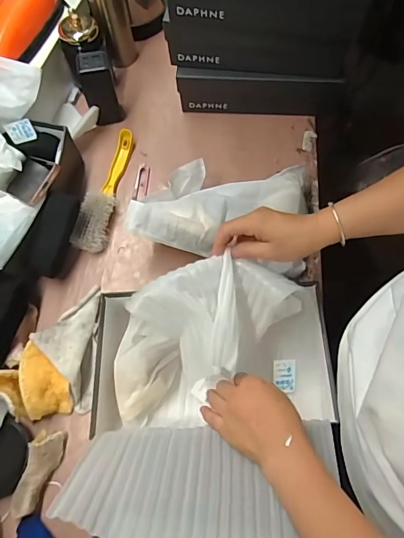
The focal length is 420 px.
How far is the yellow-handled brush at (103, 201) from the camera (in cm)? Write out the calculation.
Edges: (125, 128), (85, 252)
Real size across the line of sight ≈ 22.4 cm
Size in the image = √((125 − 85)² + (252 − 128)²) = 130 px
Distance = focal length × real size / size in the image = 420 × 22.4 / 130 = 72.4 cm
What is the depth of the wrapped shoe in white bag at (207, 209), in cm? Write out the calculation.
Edges: (131, 200), (305, 212)
Real size across the line of sight ≈ 28.1 cm
Size in the image = √((305 − 131)² + (212 − 200)²) = 174 px
Distance = focal length × real size / size in the image = 420 × 28.1 / 174 = 67.8 cm
